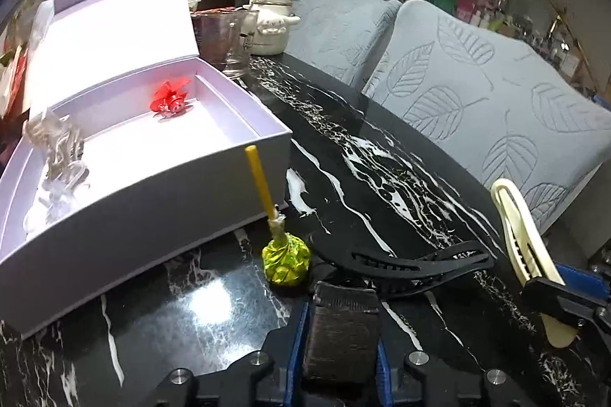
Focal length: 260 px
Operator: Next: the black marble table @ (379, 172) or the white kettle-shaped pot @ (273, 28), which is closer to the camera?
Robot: the black marble table
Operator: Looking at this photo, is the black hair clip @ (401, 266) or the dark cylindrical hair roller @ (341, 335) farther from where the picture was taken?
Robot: the black hair clip
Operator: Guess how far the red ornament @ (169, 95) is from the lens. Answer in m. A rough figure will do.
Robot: roughly 0.21 m
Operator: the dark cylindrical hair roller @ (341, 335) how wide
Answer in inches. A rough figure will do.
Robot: roughly 1 in
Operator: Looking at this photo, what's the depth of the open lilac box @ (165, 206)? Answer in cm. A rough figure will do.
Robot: roughly 11 cm
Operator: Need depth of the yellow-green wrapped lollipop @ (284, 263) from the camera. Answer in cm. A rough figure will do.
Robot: roughly 12 cm
